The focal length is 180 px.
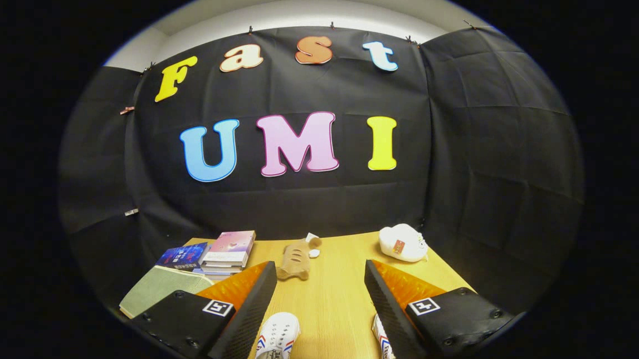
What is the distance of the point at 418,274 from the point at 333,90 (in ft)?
3.115

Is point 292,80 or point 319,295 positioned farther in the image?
point 292,80

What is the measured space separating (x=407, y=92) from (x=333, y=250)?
101.7 cm

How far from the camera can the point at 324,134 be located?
0.822m

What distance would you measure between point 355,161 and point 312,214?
359 millimetres

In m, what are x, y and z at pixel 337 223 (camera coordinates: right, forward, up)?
(0.093, 0.896, -0.255)

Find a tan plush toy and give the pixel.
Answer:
(296, 260)

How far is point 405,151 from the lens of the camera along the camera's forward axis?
2.920 feet

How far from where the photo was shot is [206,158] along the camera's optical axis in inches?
30.12

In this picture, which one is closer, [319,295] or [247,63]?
[319,295]

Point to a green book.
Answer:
(157, 288)

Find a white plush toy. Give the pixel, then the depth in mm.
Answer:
(403, 242), 502 mm

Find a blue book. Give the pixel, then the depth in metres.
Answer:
(183, 256), 0.525 metres

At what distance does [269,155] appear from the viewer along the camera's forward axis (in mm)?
805

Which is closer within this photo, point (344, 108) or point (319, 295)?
point (319, 295)

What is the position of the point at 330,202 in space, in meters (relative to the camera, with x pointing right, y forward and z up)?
(0.054, 0.875, -0.129)

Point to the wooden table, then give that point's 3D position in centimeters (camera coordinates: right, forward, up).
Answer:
(336, 305), at (4.2, 37.3, -38.1)

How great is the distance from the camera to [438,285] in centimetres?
36.3

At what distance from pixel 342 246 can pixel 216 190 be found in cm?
66.4

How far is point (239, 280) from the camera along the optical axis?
0.323ft

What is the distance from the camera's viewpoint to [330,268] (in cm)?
55.7

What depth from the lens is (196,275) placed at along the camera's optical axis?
1.007 feet
